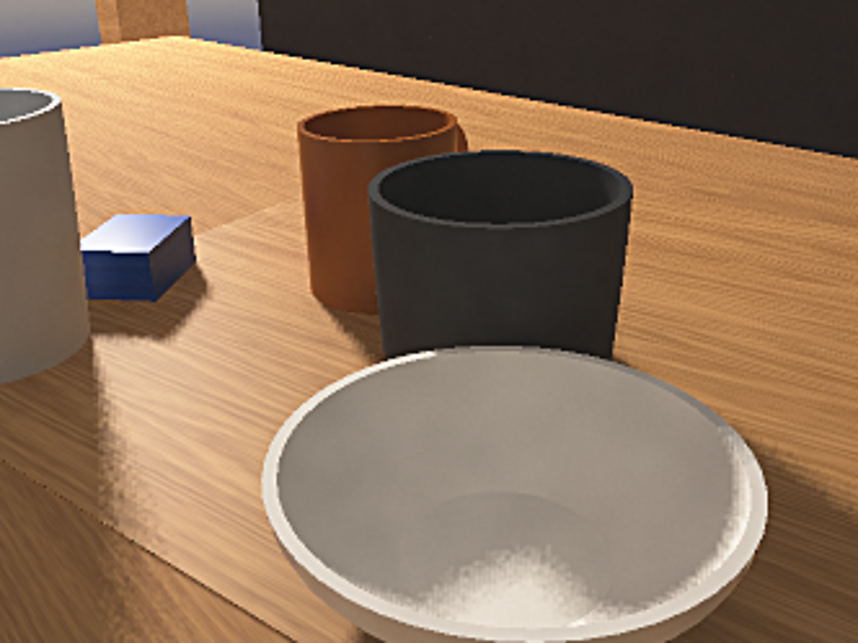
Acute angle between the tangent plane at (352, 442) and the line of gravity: 41°
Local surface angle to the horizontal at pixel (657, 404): 73°
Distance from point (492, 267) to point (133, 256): 0.21 metres
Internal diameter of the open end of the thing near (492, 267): 0.09 metres
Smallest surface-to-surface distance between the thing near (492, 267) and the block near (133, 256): 0.13 metres
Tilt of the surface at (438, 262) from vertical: 2°
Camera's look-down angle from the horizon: 26°
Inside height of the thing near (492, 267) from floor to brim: 0.07 metres
